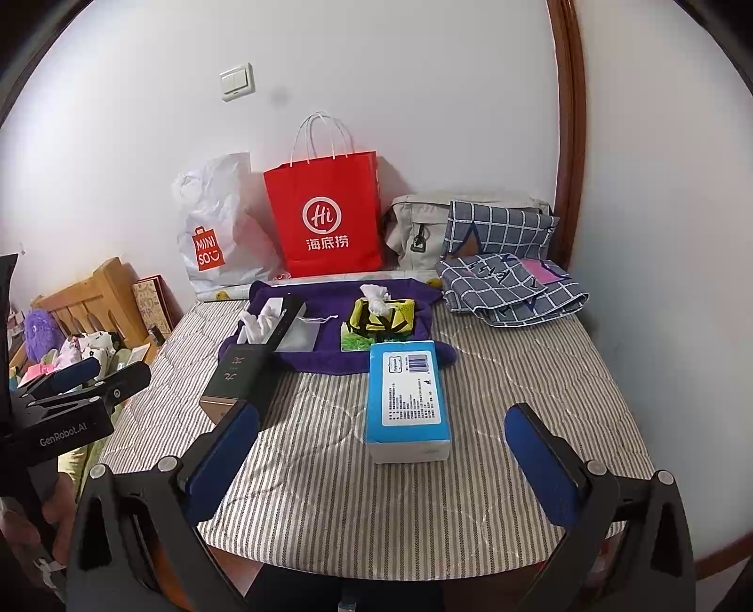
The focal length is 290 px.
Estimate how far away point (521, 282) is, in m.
0.52
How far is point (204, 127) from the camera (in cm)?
52.2
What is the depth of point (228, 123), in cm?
52.5
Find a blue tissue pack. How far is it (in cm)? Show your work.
Pixel: (407, 400)
Edges: (366, 404), (445, 400)
Size in the image = sqrt((445 - 366)^2 + (404 - 400)^2) = 79 px
Physical size: about 9.0 cm
Distance from the camera = focal length * physical size / size in the image = 290 * 9.0 / 79 = 33.0 cm
